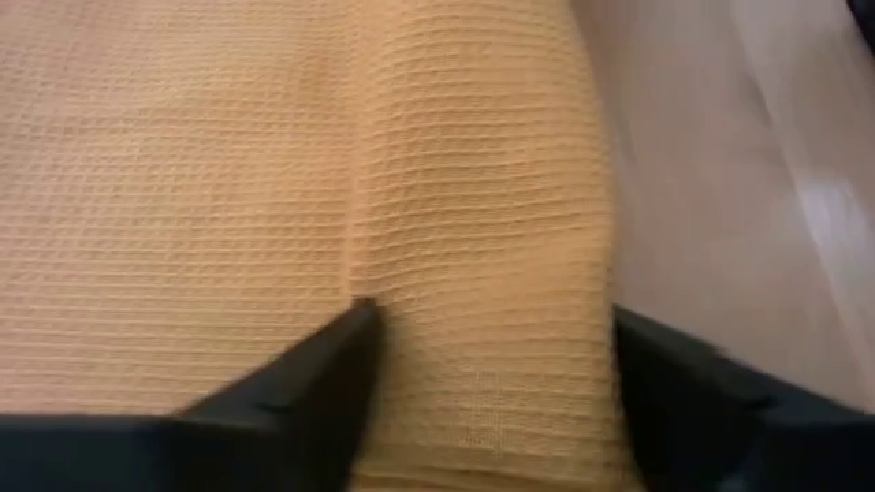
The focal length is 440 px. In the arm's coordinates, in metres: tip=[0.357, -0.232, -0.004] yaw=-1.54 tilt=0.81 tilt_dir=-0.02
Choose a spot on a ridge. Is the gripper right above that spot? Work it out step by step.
Ridge: pixel (477, 274)
Spot straight below the gripper: (482, 327)
Offset right in the image ≈ -0.003 m
Offset up in the image ≈ 0.008 m
Image right, in the arm's axes = (cos(yaw), sin(yaw)) = (cos(-1.54), sin(-1.54)) = (0.031, -1.000)
Image up, in the arm's axes = (-sin(yaw), cos(yaw)) = (1.000, 0.031)
Move = offset right × image right + offset up × image up = -0.003 × (0.031, -1.000) + 0.008 × (1.000, 0.031) = (0.008, 0.003) m
New position = tip + move = (0.357, -0.232) + (0.008, 0.003) = (0.365, -0.229) m
Distance to move = √(0.008² + 0.003²) = 0.009 m
Lined up (within 0.02 m)? 0.009 < 0.02, so yes
